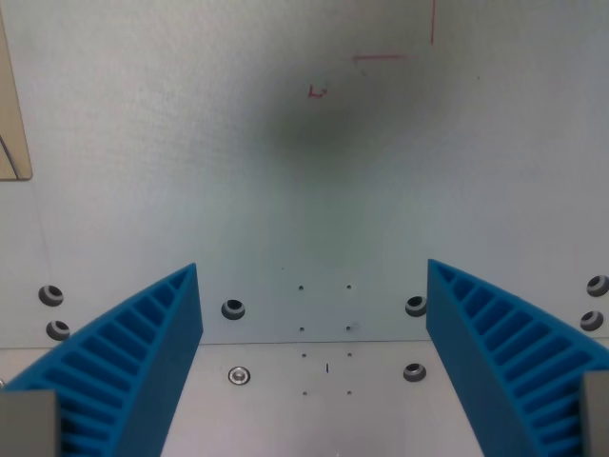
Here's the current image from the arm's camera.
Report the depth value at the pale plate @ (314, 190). I'd say 399 mm.
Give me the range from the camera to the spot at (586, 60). It's about 370 mm away.
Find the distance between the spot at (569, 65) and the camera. I'd say 371 mm.
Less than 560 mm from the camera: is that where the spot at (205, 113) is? Yes.
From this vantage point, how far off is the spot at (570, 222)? Looks like 413 mm.
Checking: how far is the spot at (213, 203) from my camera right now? The spot at (213, 203) sits about 402 mm away.
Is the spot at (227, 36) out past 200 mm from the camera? Yes.
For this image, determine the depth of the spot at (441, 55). 366 mm from the camera.
